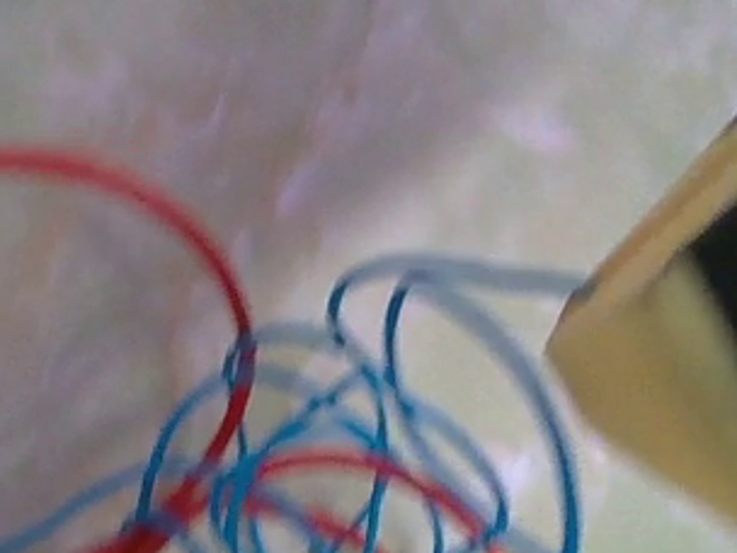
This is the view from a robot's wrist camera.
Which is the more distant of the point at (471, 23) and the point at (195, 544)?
The point at (471, 23) is the more distant one.
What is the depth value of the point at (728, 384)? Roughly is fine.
Roughly 4 inches from the viewpoint.
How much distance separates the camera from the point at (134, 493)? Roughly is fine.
Close to 7 inches.
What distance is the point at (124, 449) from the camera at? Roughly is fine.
The camera is 7 inches from the point at (124, 449).
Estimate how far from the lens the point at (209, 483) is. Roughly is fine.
I'd estimate 7 inches.
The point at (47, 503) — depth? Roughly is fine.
Somewhere near 7 inches.
